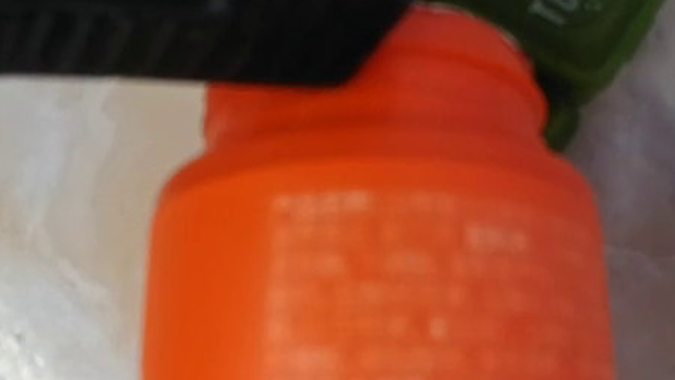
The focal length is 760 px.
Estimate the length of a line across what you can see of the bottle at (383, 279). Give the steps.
True span ≈ 4.5 cm
Opposite edges: (149, 279), (604, 279)
Apparent span = 604 − 149 = 455 px
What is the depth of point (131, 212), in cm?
14.7
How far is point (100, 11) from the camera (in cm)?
6.2
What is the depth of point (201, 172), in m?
0.070
